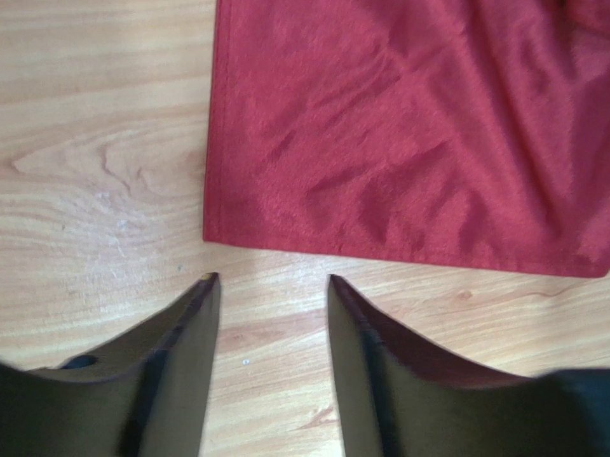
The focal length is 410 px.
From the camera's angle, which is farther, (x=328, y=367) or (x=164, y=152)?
(x=328, y=367)

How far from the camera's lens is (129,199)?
0.194 meters

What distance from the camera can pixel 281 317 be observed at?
22.5cm

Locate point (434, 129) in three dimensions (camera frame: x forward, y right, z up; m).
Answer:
(0.223, 0.068, 0.053)

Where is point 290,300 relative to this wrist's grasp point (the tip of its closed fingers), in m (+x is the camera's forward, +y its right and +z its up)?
(0.076, 0.003, -0.019)

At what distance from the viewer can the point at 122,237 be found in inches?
7.75

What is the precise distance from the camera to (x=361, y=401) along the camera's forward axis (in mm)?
92

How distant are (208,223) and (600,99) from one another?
0.230 m

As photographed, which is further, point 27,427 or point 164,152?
point 164,152

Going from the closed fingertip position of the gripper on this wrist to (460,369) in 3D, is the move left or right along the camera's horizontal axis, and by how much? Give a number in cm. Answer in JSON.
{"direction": "right", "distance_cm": 3.8}

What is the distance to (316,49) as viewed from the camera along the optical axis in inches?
7.91

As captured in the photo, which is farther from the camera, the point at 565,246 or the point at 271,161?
the point at 565,246

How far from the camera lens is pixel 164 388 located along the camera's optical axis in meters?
0.074

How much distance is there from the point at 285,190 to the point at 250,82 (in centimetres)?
5.5

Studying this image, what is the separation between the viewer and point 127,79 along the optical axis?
7.22 inches

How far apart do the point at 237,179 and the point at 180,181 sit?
2.8cm

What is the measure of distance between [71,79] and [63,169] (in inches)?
1.61

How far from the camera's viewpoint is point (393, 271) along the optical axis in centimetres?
23.5

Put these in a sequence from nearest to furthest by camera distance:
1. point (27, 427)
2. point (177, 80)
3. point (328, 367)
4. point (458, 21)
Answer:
point (27, 427) → point (177, 80) → point (458, 21) → point (328, 367)

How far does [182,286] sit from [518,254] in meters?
0.195

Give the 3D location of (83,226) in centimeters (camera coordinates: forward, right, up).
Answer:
(19.2, -10.7, 0.1)

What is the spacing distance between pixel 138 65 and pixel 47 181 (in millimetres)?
69

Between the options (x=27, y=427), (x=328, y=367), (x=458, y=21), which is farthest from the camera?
(x=328, y=367)

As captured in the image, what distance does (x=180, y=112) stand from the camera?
0.192 m

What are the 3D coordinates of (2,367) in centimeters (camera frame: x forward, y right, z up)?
(3.5, -2.7, -1.3)

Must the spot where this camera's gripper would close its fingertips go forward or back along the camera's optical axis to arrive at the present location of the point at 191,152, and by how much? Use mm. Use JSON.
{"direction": "forward", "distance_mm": 48}

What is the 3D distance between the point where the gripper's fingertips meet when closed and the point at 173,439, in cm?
7.2
